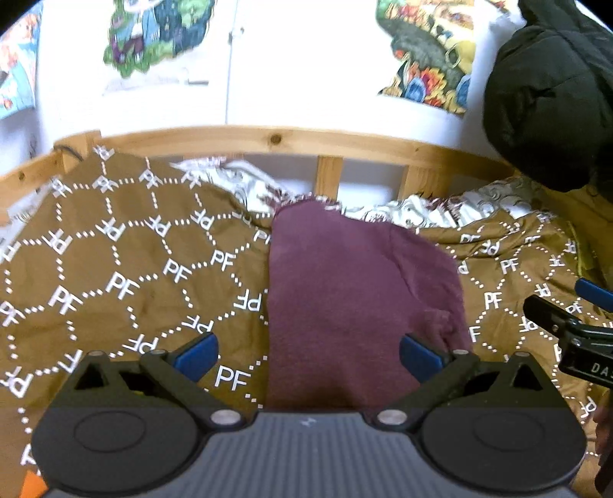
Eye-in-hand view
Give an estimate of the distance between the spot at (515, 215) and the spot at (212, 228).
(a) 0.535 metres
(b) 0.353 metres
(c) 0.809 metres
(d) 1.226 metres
a
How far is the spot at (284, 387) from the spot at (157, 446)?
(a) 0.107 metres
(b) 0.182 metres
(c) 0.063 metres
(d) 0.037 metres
b
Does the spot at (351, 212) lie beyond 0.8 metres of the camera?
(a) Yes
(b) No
b
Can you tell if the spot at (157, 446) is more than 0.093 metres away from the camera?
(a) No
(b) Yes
a
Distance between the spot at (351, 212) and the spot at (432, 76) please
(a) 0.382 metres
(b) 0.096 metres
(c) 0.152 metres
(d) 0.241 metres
a
